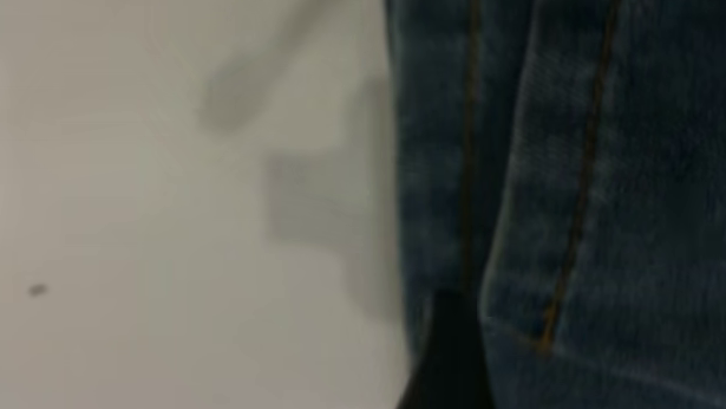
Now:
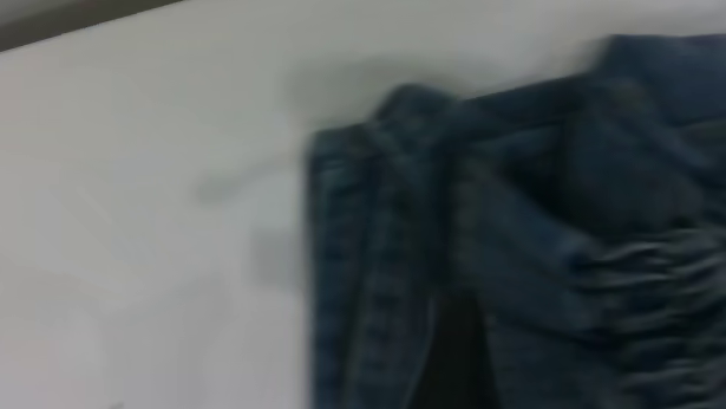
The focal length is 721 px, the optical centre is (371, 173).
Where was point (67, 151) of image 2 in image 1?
out of view
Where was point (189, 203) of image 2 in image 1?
out of view
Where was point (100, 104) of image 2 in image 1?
out of view
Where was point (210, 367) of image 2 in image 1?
[234, 146]
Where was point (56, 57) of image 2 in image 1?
out of view
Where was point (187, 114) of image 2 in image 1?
out of view
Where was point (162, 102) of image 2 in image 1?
out of view
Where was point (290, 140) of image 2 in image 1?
out of view
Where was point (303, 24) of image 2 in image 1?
out of view
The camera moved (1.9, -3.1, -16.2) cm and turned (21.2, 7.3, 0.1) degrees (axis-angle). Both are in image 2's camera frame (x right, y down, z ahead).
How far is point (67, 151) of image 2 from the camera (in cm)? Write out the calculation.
In image 1: out of view, so can't triangulate
Estimated depth ~ 30.8 cm
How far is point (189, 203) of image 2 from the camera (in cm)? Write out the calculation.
In image 1: out of view, so can't triangulate
Estimated depth ~ 30.6 cm
